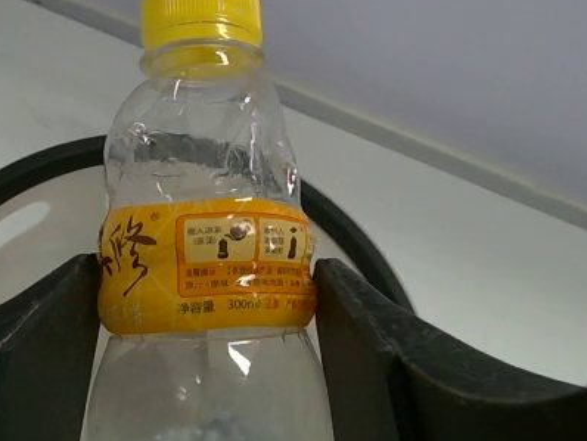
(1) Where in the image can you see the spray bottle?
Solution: Can't see any spray bottle
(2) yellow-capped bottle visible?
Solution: Yep
